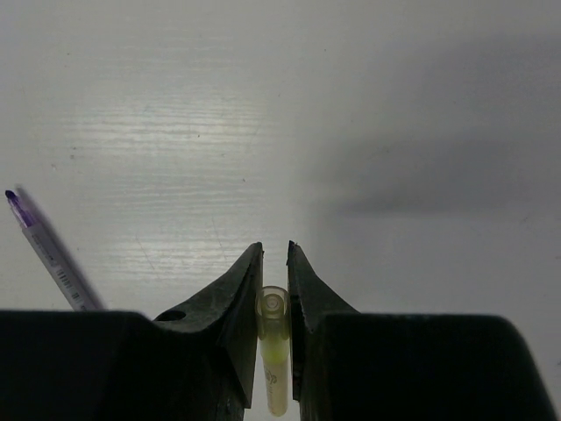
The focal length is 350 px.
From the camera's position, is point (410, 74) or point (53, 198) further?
point (53, 198)

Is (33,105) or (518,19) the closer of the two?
(518,19)

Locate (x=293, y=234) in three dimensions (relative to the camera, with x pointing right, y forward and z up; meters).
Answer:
(0.003, 0.203, -0.015)

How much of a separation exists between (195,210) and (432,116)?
141 millimetres

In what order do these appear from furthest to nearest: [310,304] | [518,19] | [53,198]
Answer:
1. [53,198]
2. [518,19]
3. [310,304]

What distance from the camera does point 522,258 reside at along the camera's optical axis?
19.4 centimetres

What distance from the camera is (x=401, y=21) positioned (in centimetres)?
16.5

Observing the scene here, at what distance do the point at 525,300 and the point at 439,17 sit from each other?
6.48 inches

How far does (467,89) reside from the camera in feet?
0.56

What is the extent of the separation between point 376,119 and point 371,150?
1.6 cm

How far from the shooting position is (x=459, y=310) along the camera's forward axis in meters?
0.21

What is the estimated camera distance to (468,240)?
19.4cm

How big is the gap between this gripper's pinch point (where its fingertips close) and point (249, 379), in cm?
5.7

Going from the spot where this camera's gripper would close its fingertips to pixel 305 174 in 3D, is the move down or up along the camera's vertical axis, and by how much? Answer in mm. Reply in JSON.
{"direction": "up", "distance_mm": 37}

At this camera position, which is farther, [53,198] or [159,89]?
[53,198]

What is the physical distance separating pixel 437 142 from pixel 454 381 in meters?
0.17

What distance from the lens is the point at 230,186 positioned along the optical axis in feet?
0.65

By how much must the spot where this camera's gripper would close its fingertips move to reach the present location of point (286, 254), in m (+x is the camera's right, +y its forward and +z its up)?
(0.005, 0.057, -0.009)

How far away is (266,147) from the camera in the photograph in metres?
0.19

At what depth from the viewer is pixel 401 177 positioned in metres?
0.19

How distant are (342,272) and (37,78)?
0.21 metres

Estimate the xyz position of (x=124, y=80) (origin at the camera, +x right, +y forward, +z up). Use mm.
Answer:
(-89, 186, 70)

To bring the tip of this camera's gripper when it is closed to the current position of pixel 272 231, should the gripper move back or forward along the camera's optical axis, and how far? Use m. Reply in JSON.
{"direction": "forward", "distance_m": 0.054}

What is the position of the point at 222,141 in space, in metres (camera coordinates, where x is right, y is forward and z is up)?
(-0.036, 0.190, 0.037)

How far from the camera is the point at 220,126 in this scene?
0.618 feet

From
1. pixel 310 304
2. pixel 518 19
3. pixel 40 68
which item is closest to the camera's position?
pixel 310 304

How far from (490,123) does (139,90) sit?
7.32 inches
